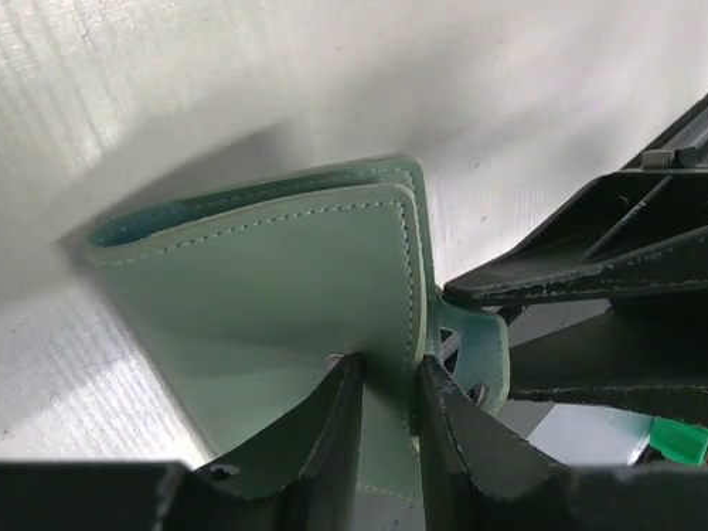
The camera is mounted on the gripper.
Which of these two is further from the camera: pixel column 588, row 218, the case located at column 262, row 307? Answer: Pixel column 588, row 218
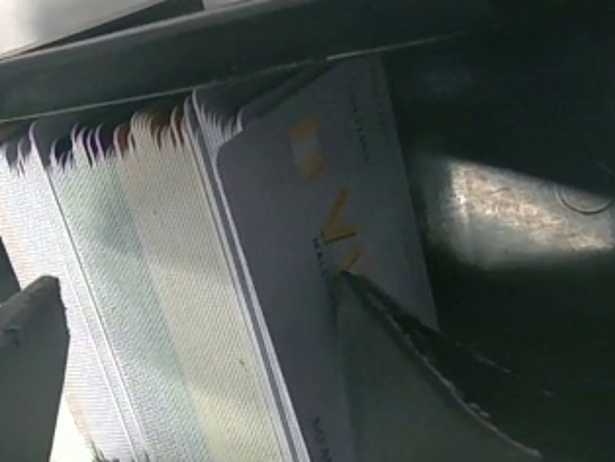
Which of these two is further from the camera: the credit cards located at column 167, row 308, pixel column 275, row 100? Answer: The credit cards located at column 167, row 308
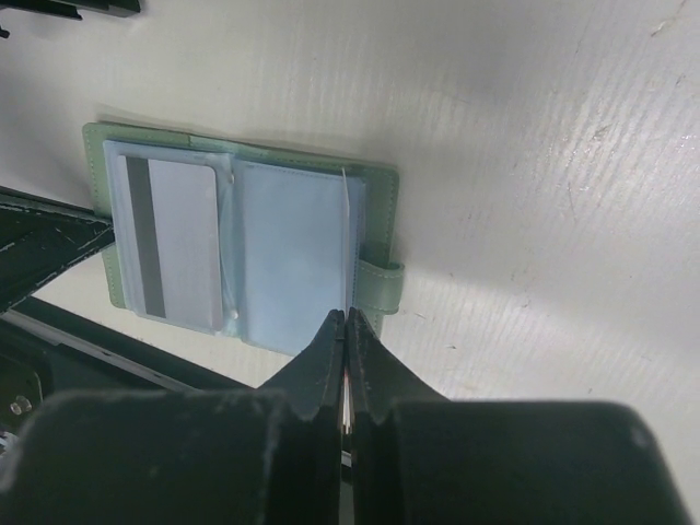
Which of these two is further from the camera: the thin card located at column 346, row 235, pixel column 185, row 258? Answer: Pixel column 185, row 258
